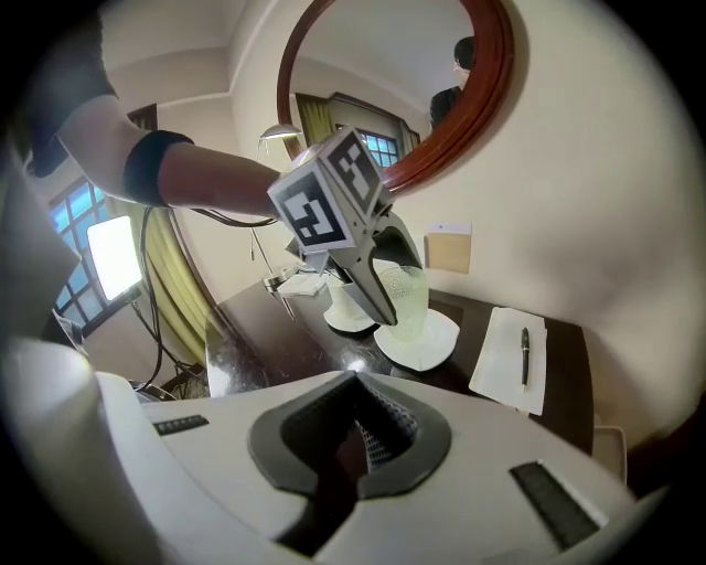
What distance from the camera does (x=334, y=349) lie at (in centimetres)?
31.8

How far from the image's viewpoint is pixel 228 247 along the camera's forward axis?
3.478 feet

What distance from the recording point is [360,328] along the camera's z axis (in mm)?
338

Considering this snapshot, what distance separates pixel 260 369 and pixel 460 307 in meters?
0.455

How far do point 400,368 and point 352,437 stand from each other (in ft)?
0.419

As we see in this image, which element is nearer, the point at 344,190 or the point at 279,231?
the point at 344,190

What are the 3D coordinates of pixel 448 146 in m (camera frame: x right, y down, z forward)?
(0.174, -0.260, 0.230)

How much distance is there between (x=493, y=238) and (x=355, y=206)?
1.067 ft

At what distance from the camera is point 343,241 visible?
0.392 ft

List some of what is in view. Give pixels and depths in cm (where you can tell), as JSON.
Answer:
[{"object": "cup", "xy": [409, 296]}, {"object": "white saucer", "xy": [435, 344], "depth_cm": 26.2}]

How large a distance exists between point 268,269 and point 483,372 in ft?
2.810

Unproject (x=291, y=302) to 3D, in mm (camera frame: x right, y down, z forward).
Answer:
(-205, 56, 519)

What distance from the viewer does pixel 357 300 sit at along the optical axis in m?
0.175

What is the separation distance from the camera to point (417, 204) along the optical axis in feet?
1.173

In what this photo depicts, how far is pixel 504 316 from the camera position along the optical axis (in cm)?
26.6

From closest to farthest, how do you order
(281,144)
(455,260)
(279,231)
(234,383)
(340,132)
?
(340,132) → (234,383) → (455,260) → (281,144) → (279,231)

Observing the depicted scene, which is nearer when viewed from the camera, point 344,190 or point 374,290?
point 344,190

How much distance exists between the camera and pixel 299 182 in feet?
0.321
